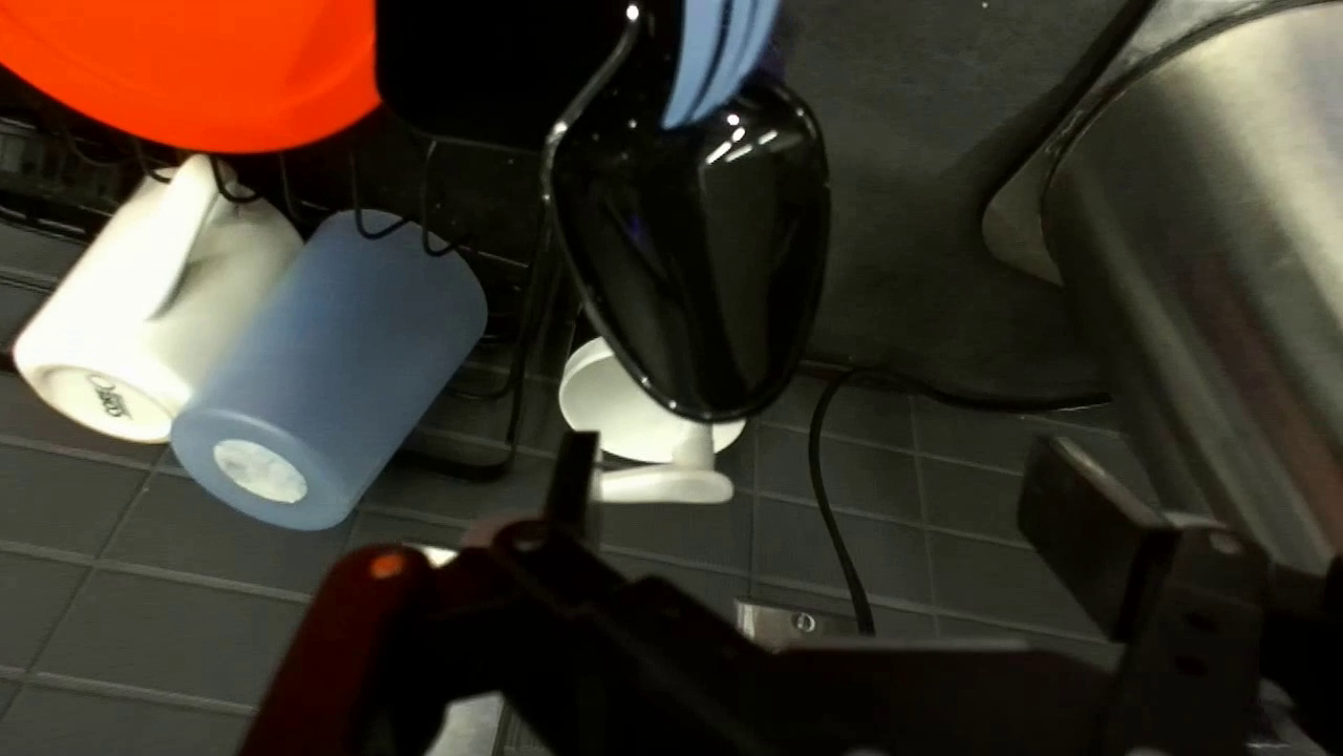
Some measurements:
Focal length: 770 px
<question>Do you know how wide the white cup at pixel (x=146, y=315) is? Tell me briefly.</question>
<answer>Maybe 0.069 meters.</answer>
<question>So how long's the white cup at pixel (x=146, y=315)? Tell me briefly.</question>
<answer>Probably 0.109 meters.</answer>
<question>Estimate how far from the lens the blue cup at pixel (x=331, y=368) is. Tell me briefly.</question>
<answer>Estimated at 0.298 meters.</answer>
<question>Compare the depth of the blue fork at pixel (x=724, y=53) and the white cup at pixel (x=146, y=315). Which is farther? Tell me briefly.</question>
<answer>That's the white cup.</answer>
